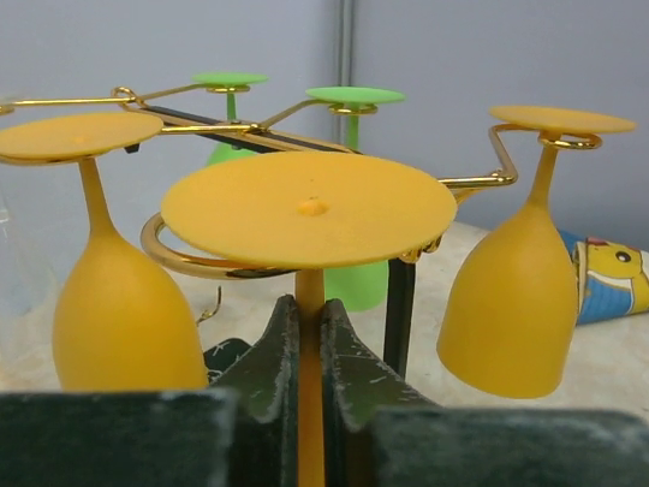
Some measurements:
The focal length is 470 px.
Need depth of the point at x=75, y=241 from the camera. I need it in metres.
0.630

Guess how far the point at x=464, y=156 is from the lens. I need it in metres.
0.845

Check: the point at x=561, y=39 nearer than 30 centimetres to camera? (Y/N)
N.

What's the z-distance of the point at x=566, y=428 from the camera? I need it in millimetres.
33

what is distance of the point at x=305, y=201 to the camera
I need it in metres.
0.124

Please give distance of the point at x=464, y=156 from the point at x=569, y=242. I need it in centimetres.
23.5

